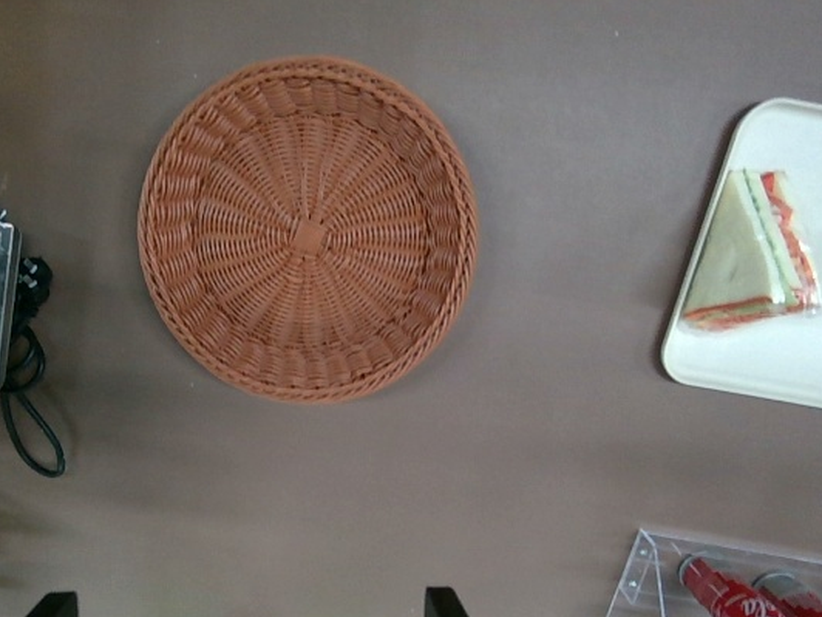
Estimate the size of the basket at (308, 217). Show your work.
Physical size ≈ 29.3 cm
Edge pixels: (308, 57), (308, 401)
Apparent size = 401 - 57 = 344 px
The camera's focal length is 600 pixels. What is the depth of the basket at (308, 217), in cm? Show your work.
Depth = focal length · physical size / apparent size = 600 · 29.3 / 344 = 51.1 cm
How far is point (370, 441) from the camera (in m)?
0.628
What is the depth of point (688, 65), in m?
0.525
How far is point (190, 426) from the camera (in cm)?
62.7
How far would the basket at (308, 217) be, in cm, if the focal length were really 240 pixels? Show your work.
Depth = focal length · physical size / apparent size = 240 · 29.3 / 344 = 20.4 cm
